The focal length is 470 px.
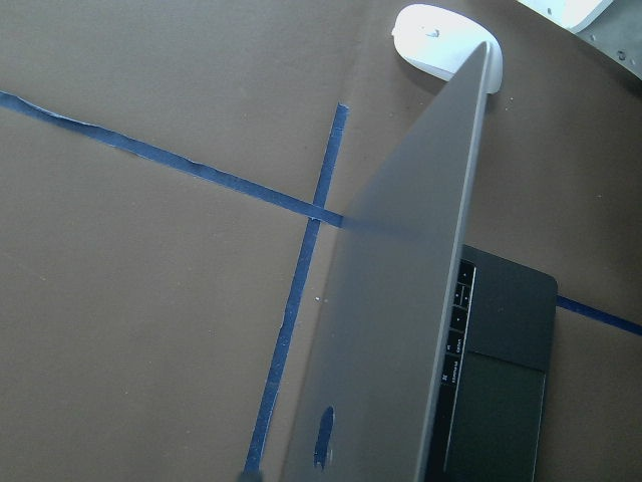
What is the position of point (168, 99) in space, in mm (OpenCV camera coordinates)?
(-104, -98, 318)

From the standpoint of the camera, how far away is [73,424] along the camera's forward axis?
0.269 meters

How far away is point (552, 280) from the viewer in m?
0.405

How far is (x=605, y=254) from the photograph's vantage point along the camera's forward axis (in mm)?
448

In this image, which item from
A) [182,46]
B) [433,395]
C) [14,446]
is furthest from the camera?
[182,46]

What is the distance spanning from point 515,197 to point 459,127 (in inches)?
10.70

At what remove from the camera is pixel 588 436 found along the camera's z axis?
405 mm

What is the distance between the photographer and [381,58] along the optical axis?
38.8cm

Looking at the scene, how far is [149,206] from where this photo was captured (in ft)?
0.994

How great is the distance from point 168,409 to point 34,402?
7.3 cm

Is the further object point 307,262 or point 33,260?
point 307,262

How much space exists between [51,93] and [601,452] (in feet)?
1.683

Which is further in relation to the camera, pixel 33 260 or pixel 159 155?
pixel 159 155

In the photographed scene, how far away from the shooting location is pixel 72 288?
11.00 inches

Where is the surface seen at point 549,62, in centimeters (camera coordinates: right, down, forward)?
(22.5, -17.9, 46.0)

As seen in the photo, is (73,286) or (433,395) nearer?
(433,395)

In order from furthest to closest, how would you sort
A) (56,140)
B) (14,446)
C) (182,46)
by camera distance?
(182,46) > (56,140) > (14,446)

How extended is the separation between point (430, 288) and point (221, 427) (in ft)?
0.650

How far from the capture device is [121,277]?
29.0cm

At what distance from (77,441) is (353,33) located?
0.349m

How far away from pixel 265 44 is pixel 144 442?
0.285 metres

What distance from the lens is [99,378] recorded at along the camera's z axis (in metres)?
0.278

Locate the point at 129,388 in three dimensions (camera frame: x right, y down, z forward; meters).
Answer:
(-0.116, 0.087, 0.283)
